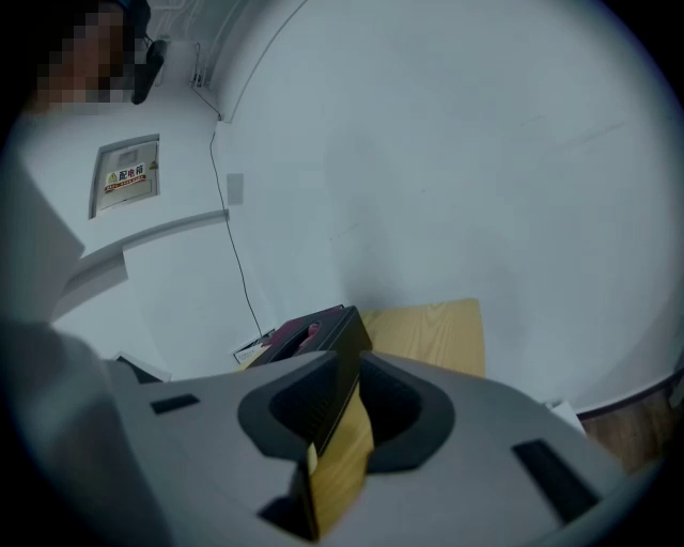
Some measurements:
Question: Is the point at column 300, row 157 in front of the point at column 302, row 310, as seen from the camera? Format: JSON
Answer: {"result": true}

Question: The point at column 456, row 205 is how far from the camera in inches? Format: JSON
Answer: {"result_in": 11.8}

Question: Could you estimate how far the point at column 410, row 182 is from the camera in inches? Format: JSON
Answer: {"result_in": 13.4}

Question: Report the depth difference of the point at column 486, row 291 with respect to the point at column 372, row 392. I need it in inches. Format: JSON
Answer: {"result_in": 8.5}

